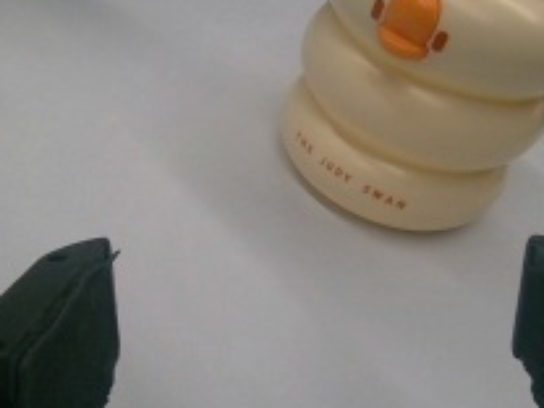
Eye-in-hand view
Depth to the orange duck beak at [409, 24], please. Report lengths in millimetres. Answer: 176
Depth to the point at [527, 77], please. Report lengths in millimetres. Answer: 184
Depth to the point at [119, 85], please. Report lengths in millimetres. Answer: 265
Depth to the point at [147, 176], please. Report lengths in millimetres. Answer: 225
